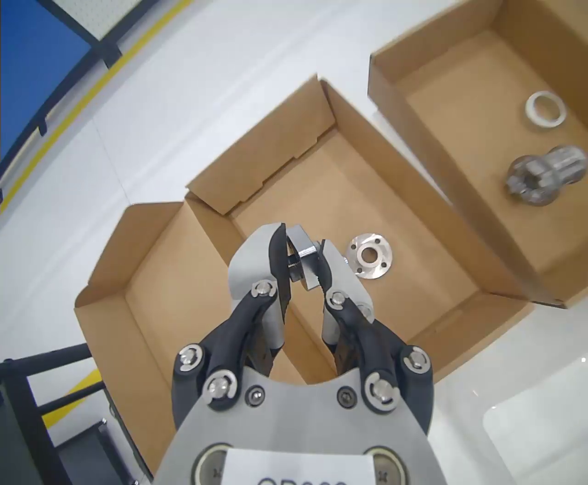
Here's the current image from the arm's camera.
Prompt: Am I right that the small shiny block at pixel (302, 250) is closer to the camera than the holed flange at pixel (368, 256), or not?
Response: yes

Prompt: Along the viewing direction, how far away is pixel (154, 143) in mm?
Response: approximately 697 mm

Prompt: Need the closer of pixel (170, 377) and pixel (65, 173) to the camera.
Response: pixel (170, 377)

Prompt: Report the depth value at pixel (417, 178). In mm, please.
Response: approximately 230 mm

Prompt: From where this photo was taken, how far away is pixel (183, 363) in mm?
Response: approximately 73 mm

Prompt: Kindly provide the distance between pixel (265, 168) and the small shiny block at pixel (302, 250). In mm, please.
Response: approximately 206 mm

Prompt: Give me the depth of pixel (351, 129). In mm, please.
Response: approximately 271 mm

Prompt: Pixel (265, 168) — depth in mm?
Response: approximately 293 mm

